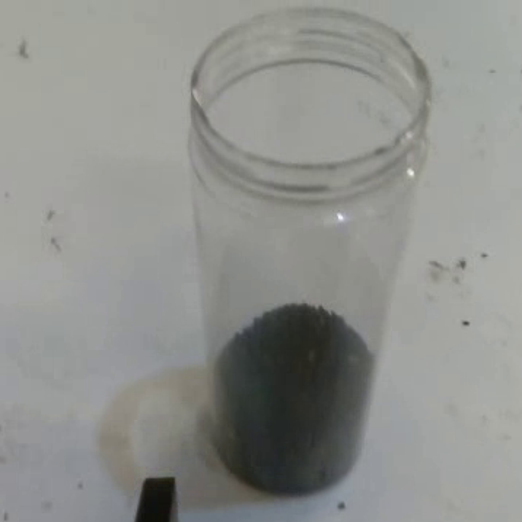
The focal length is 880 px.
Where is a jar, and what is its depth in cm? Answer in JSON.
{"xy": [312, 98], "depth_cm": 25.8}
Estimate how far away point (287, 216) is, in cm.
22.3
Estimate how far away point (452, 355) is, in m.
0.393
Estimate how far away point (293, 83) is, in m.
0.255
